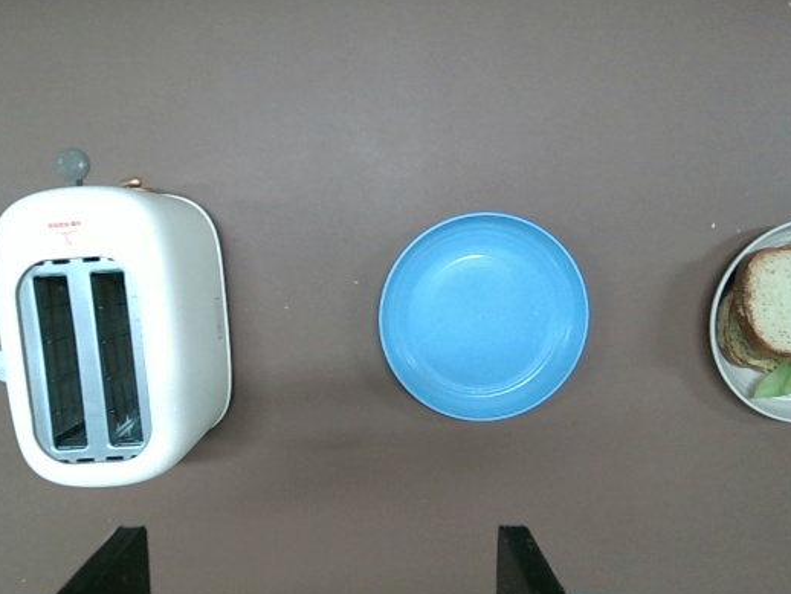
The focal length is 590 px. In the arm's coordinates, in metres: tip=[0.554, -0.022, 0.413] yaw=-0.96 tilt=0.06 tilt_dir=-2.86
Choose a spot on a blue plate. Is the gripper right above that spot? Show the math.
Blue plate: pixel (484, 297)
Spot straight below the gripper: (360, 317)
Offset right in the image ≈ 0.122 m
Offset up in the image ≈ 0.019 m
Image right, in the arm's axes = (cos(yaw), sin(yaw)) = (cos(-0.96), sin(-0.96)) = (0.574, -0.819)
Image up, in the arm's axes = (-sin(yaw), cos(yaw)) = (0.819, 0.574)
Move = offset right × image right + offset up × image up = 0.122 × (0.574, -0.819) + 0.019 × (0.819, 0.574) = (0.086, -0.089) m
New position = tip + move = (0.554, -0.022) + (0.086, -0.089) = (0.640, -0.111) m
Distance to move = √(0.086² + (-0.089)²) = 0.124 m
Lined up (within 0.02 m)? 0.124 ≥ 0.02, so no
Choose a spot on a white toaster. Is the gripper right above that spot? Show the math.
White toaster: pixel (110, 358)
Spot straight below the gripper: (360, 317)
Offset right in the image ≈ -0.187 m
Offset up in the image ≈ -0.008 m
Image right, in the arm's axes = (cos(yaw), sin(yaw)) = (cos(-0.96), sin(-0.96)) = (0.574, -0.819)
Image up, in the arm's axes = (-sin(yaw), cos(yaw)) = (0.819, 0.574)
Move = offset right × image right + offset up × image up = -0.187 × (0.574, -0.819) + (-0.008) × (0.819, 0.574) = (-0.114, 0.149) m
New position = tip + move = (0.554, -0.022) + (-0.114, 0.149) = (0.440, 0.127) m
Distance to move = √((-0.114)² + 0.149²) = 0.188 m
Lined up (within 0.02 m)? 0.188 ≥ 0.02, so no
